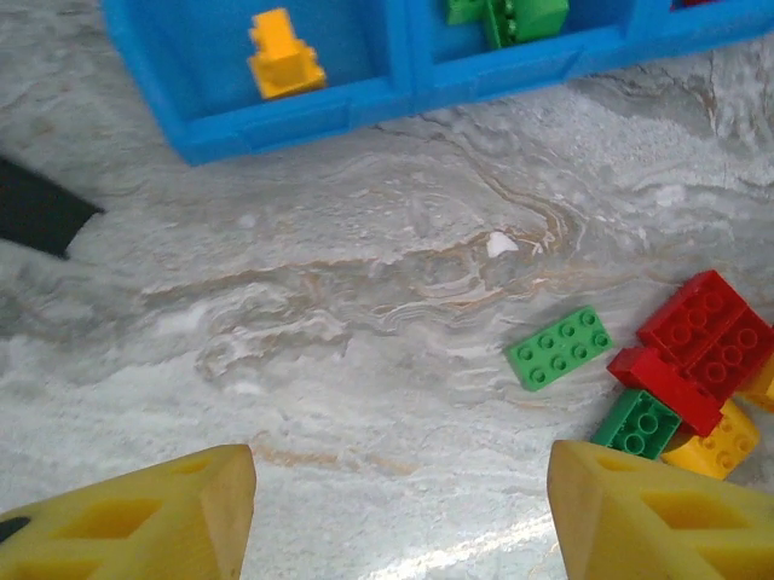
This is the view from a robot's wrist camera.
Suppose a hand passes sideways just in front of the lens, blocking the yellow brick @ column 714, row 456 later than the smooth green lego @ column 562, row 347. From which side, left or right, did it enter?
[1] right
[2] left
Answer:
[2]
Held up as a printed transparency and seen from its reverse side, which side of the smooth green lego @ column 562, row 347 would the yellow brick @ column 714, row 456 be on, left or right?
[1] right
[2] left
Answer:
[2]
